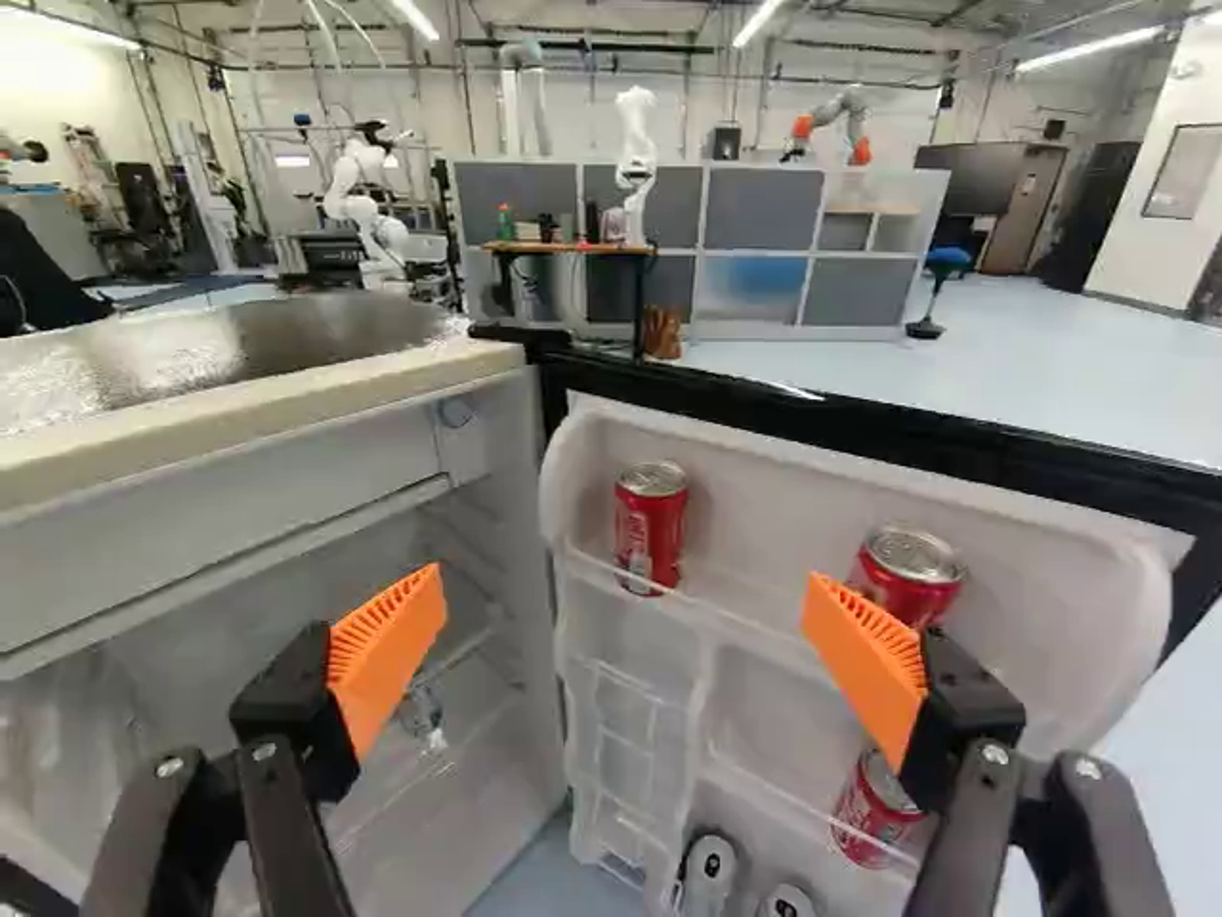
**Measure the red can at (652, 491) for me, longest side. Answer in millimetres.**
93 mm.

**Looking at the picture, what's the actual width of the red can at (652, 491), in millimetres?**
50 mm.

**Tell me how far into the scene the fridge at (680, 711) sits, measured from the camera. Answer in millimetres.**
421 mm.

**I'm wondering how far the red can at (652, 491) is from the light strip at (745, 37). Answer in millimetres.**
8233 mm.

